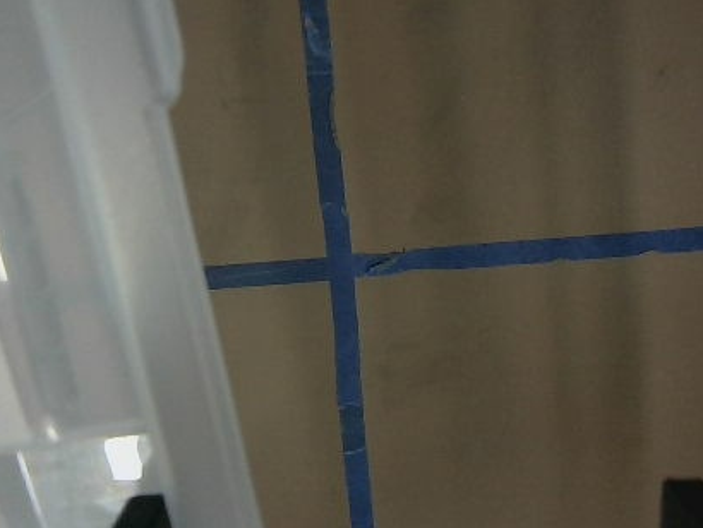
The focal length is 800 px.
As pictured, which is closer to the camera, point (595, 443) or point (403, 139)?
point (403, 139)

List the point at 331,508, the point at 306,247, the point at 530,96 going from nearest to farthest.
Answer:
1. the point at 530,96
2. the point at 306,247
3. the point at 331,508

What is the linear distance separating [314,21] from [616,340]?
17.5cm

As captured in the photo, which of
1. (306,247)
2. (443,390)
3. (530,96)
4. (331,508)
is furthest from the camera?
(331,508)

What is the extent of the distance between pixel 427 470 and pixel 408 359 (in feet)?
0.180

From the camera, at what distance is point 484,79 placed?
0.945 feet

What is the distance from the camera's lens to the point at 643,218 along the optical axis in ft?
1.009

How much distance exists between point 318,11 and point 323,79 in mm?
24

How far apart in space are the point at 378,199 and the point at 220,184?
6.0cm

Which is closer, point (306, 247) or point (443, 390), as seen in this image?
point (306, 247)

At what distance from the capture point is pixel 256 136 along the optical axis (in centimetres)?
29.6

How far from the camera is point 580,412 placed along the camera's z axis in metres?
0.340

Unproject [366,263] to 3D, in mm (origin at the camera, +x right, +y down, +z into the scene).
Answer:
(6, 0, 315)

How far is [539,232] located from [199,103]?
0.138 m

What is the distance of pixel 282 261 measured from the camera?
31.4cm

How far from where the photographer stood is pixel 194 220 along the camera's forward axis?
30.8 cm

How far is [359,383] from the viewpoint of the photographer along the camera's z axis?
1.097 ft

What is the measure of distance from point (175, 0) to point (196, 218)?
0.081m

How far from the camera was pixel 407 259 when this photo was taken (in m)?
0.314

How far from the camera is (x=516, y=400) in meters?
0.338

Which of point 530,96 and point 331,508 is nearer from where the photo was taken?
point 530,96

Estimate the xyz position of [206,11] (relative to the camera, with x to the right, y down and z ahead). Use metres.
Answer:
(-0.052, -0.090, 0.279)

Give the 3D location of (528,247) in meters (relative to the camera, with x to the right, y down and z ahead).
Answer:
(0.070, -0.006, 0.312)
